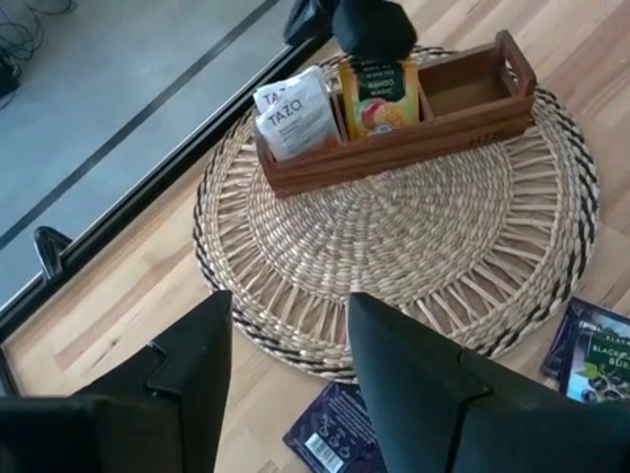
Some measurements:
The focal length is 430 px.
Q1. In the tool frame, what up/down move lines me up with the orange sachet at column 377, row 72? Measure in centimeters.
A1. It's 6.6 cm up.

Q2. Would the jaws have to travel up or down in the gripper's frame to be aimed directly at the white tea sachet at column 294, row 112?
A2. Move the gripper up.

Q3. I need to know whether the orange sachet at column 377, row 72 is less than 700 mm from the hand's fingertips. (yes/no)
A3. yes

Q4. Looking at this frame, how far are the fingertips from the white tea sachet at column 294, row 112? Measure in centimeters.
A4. It's 29.5 cm.

